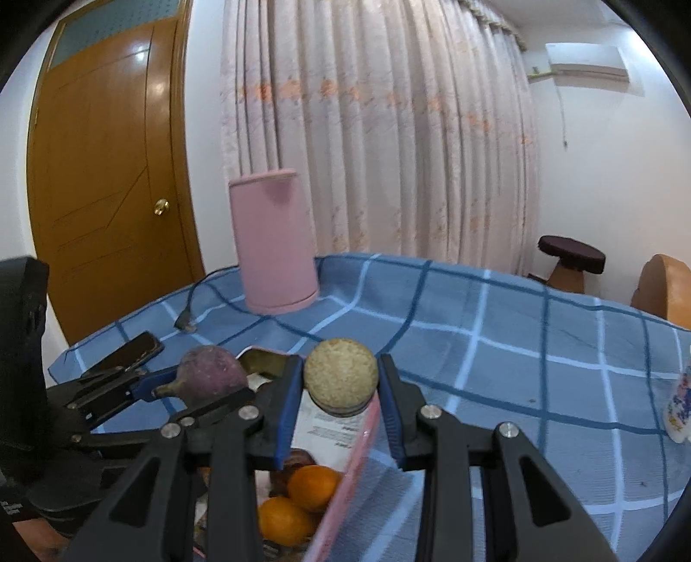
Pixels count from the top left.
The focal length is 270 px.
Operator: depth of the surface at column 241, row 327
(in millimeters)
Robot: 396
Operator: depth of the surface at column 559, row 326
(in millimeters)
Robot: 277
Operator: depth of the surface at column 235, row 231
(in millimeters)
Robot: 398
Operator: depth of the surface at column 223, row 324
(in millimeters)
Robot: 403
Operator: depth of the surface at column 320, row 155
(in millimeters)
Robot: 997
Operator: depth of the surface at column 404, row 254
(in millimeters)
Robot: 1373
